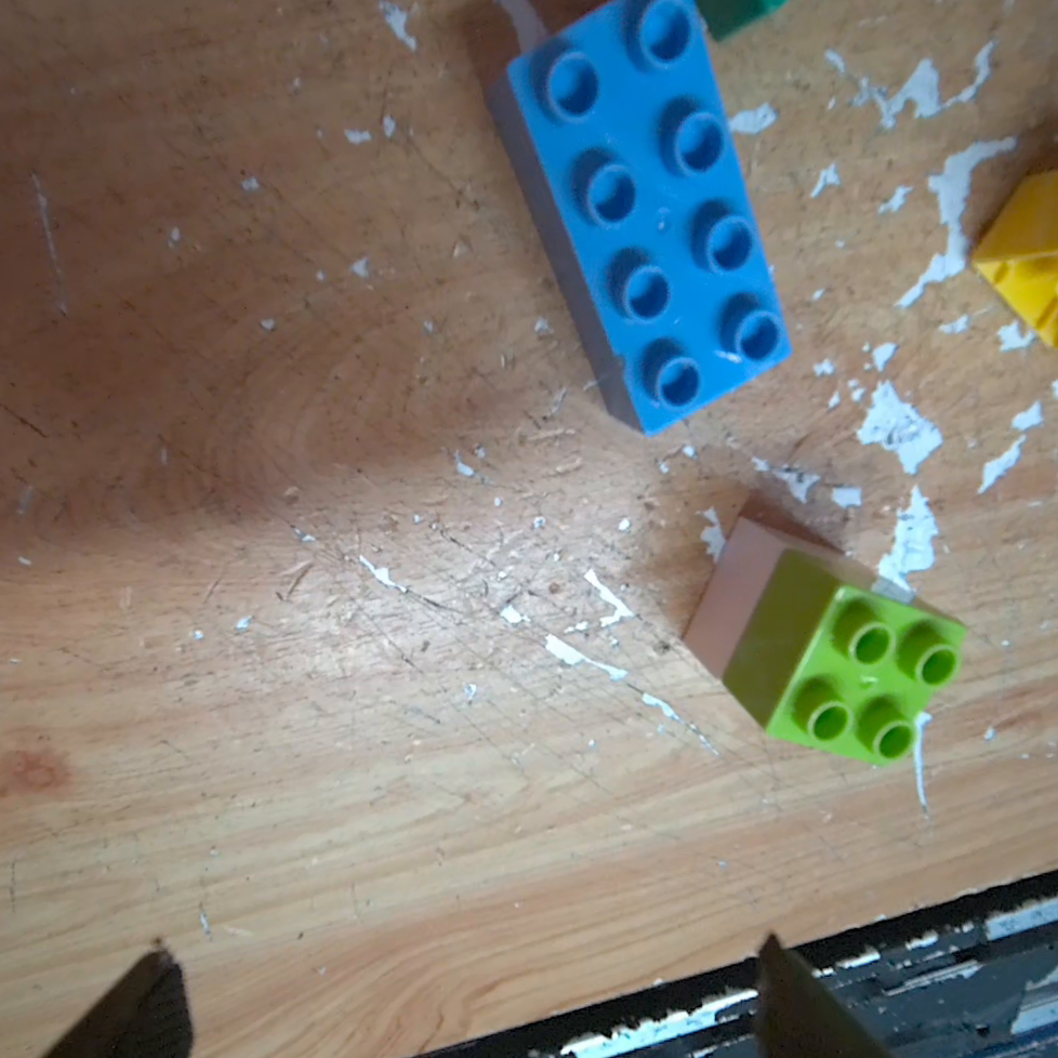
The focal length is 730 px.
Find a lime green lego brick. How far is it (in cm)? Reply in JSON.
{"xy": [841, 660], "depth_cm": 14.1}
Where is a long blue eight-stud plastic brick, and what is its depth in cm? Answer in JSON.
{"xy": [610, 115], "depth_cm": 12.0}
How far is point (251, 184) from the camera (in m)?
0.131
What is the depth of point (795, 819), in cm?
20.5
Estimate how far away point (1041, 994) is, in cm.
25.6
